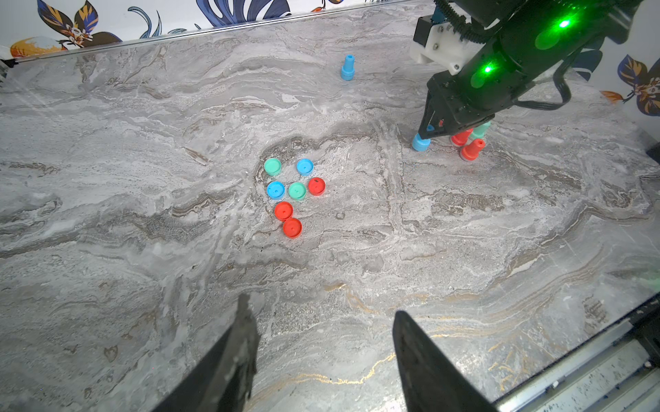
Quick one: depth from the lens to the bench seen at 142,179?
about 0.342 m
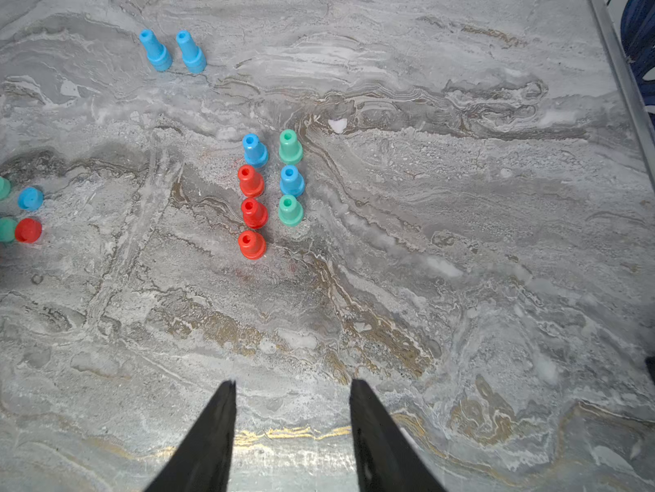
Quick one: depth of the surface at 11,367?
about 0.248 m
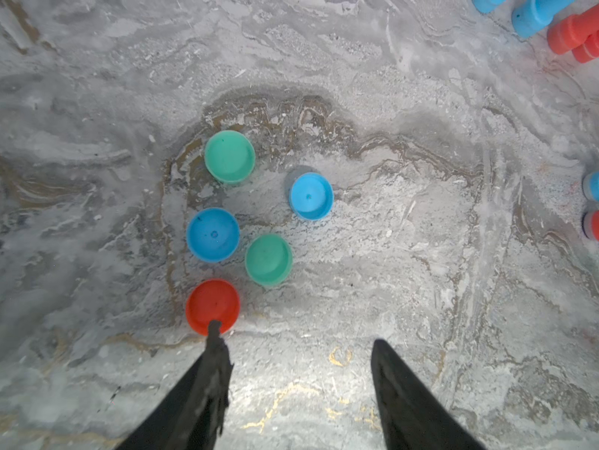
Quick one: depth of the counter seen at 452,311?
about 0.181 m
